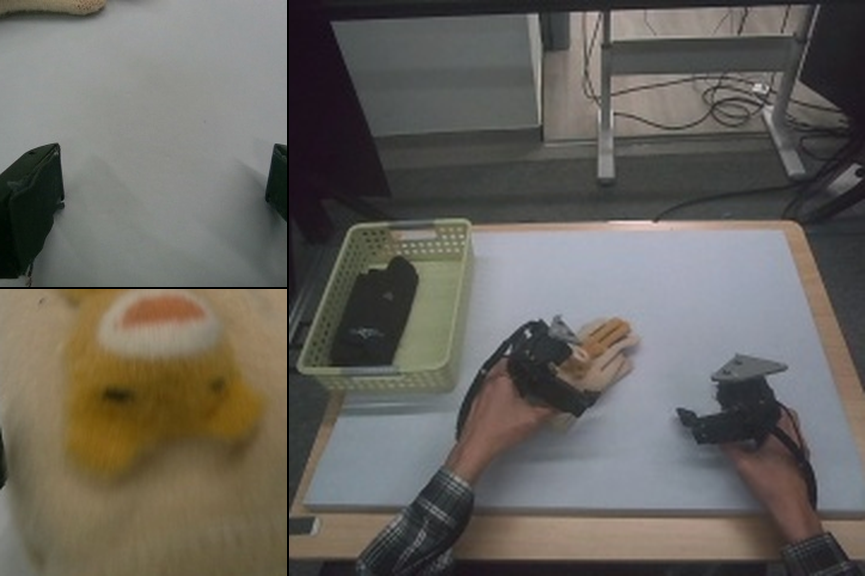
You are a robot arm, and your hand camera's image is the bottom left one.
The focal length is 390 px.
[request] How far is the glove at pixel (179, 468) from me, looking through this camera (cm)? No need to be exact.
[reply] 9 cm
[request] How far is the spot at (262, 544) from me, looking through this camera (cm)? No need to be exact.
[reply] 8 cm
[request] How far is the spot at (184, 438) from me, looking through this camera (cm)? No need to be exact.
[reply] 9 cm
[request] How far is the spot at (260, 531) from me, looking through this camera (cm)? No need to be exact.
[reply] 8 cm
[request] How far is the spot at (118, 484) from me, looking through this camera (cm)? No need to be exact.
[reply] 9 cm
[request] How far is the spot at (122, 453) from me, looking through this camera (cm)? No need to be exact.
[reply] 9 cm
